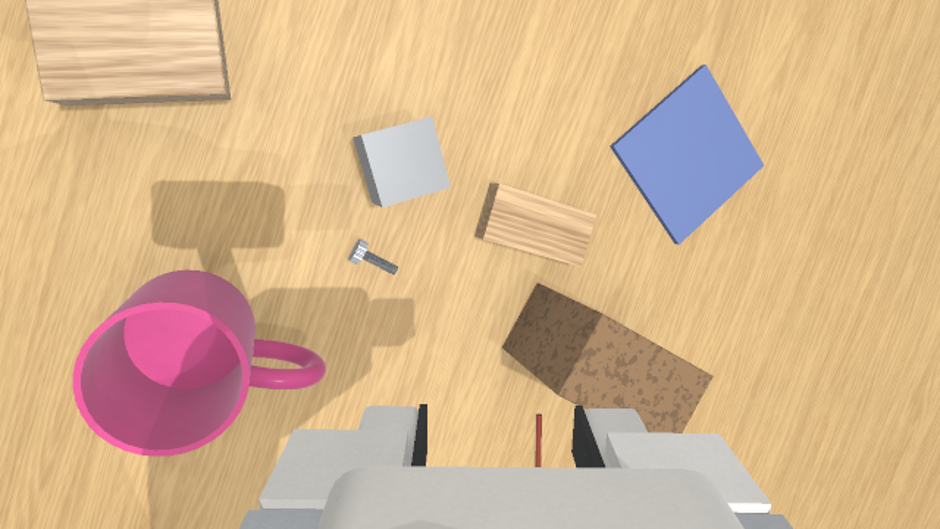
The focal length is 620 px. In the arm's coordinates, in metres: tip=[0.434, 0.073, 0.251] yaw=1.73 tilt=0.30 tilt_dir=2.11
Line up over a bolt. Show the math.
Bolt: at (370, 257)
Going straight down, the gripper lands at: (366, 265)
Gap right in the picture ≈ 0.002 m
Gap up in the picture ≈ 0.006 m
Picture right, in the arm's axes = (cos(yaw), sin(yaw)) = (cos(1.73), sin(1.73)) = (-0.159, 0.987)
Picture up, in the arm's axes = (-sin(yaw), cos(yaw)) = (-0.987, -0.159)
Move = gap right × picture right + gap up × picture up = 0.002 × (-0.159, 0.987) + 0.006 × (-0.987, -0.159) = (-0.006, 0.001) m
New position = tip + move = (0.434, 0.073) + (-0.006, 0.001) = (0.428, 0.074) m
Distance to move = √((-0.006)² + 0.001²) = 0.006 m
Lined up to begin with (within 0.02 m)? 0.006 < 0.02, so yes
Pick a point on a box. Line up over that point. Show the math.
Box: at (604, 362)
Going straight down, the gripper lands at: (366, 265)
Gap right in the picture ≈ 0.111 m
Gap up in the picture ≈ -0.040 m
Picture right, in the arm's axes = (cos(yaw), sin(yaw)) = (cos(1.73), sin(1.73)) = (-0.159, 0.987)
Picture up, in the arm's axes = (-sin(yaw), cos(yaw)) = (-0.987, -0.159)
Move = gap right × picture right + gap up × picture up = 0.111 × (-0.159, 0.987) + (-0.040) × (-0.987, -0.159) = (0.022, 0.116) m
New position = tip + move = (0.434, 0.073) + (0.022, 0.116) = (0.456, 0.189) m
Distance to move = √(0.022² + 0.116²) = 0.118 m
Lined up to begin with (within 0.02 m)? 0.118 ≥ 0.02, so no
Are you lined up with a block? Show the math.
Block: at (401, 162)
Going straight down, the gripper lands at: (366, 265)
Gap right in the picture ≈ 0.014 m
Gap up in the picture ≈ 0.060 m
Picture right, in the arm's axes = (cos(yaw), sin(yaw)) = (cos(1.73), sin(1.73)) = (-0.159, 0.987)
Picture up, in the arm's axes = (-sin(yaw), cos(yaw)) = (-0.987, -0.159)
Move = gap right × picture right + gap up × picture up = 0.014 × (-0.159, 0.987) + 0.060 × (-0.987, -0.159) = (-0.061, 0.004) m
New position = tip + move = (0.434, 0.073) + (-0.061, 0.004) = (0.373, 0.077) m
Distance to move = √((-0.061)² + 0.004²) = 0.061 m
Lined up (within 0.02 m)? 0.061 ≥ 0.02, so no
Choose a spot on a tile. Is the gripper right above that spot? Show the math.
Tile: at (688, 155)
Going straight down, the gripper lands at: (366, 265)
Gap right in the picture ≈ 0.212 m
Gap up in the picture ≈ 0.068 m
Picture right, in the arm's axes = (cos(yaw), sin(yaw)) = (cos(1.73), sin(1.73)) = (-0.159, 0.987)
Picture up, in the arm's axes = (-sin(yaw), cos(yaw)) = (-0.987, -0.159)
Move = gap right × picture right + gap up × picture up = 0.212 × (-0.159, 0.987) + 0.068 × (-0.987, -0.159) = (-0.101, 0.198) m
New position = tip + move = (0.434, 0.073) + (-0.101, 0.198) = (0.333, 0.271) m
Distance to move = √((-0.101)² + 0.198²) = 0.222 m
Lined up (within 0.02 m)? 0.222 ≥ 0.02, so no
